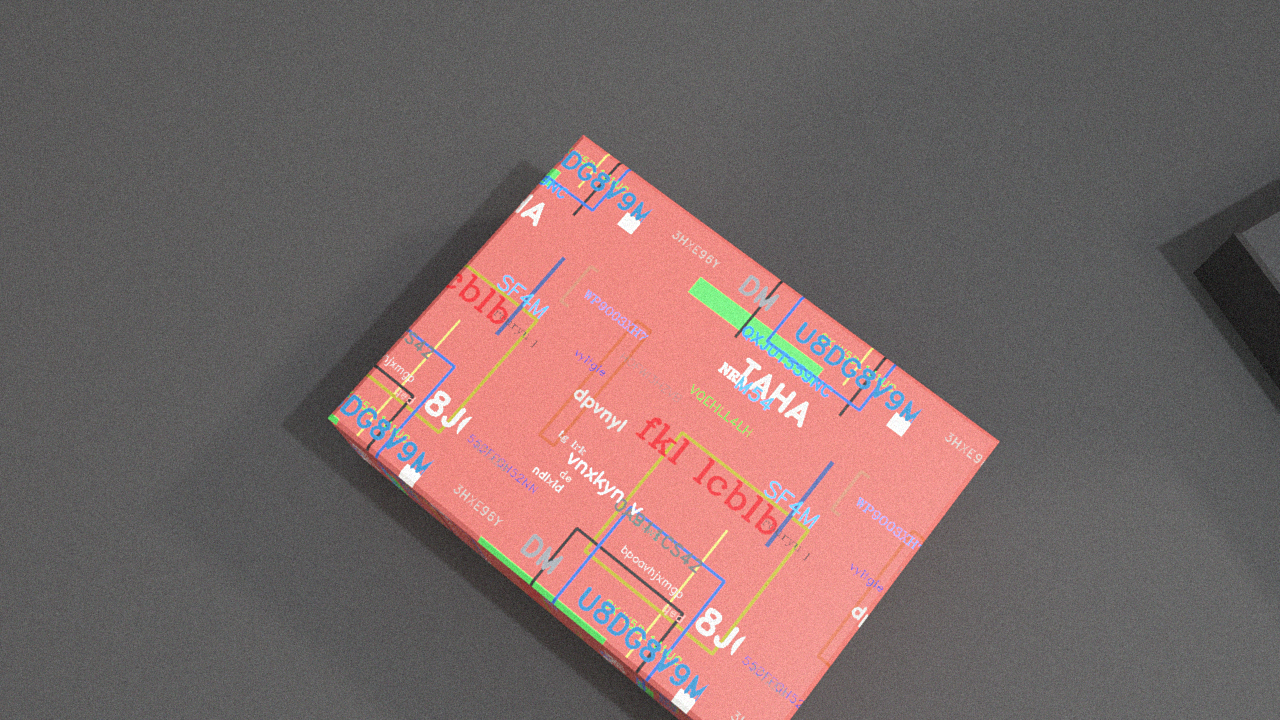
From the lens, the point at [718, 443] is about 22.8 cm away.
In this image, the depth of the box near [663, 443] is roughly 22.8 cm.
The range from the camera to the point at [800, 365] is 23.2 cm.
